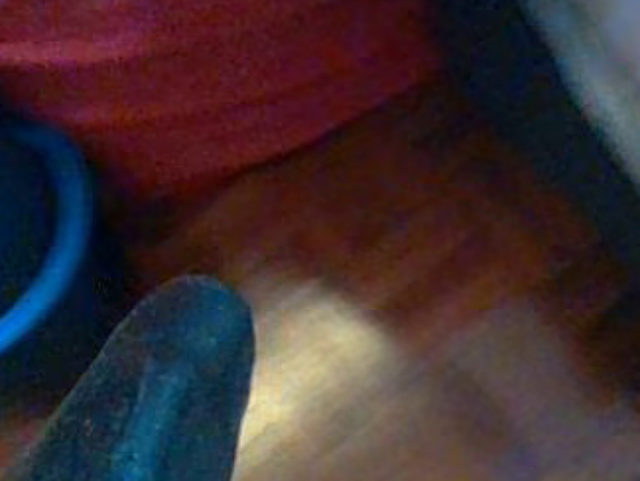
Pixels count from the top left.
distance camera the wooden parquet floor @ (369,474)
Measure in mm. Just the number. 670
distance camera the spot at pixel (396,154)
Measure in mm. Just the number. 765
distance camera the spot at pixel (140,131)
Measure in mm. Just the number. 624
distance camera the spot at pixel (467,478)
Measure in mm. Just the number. 652
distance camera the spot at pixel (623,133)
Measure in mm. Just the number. 451
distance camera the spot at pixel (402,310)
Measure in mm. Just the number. 708
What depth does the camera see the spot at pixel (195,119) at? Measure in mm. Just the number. 638
